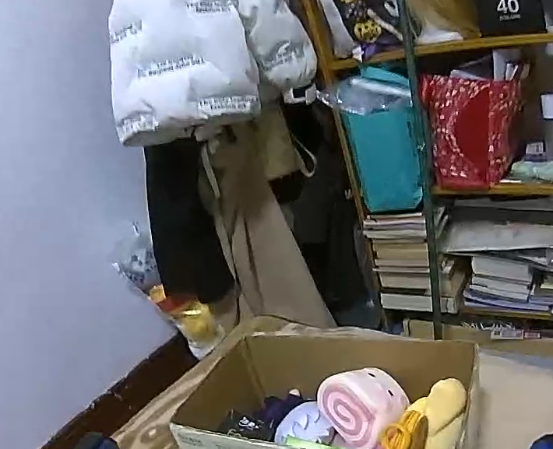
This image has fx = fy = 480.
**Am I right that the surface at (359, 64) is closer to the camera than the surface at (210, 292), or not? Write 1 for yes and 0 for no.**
1

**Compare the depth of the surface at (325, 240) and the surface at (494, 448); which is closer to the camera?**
surface at (494, 448)

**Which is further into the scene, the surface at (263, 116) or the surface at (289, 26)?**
surface at (263, 116)

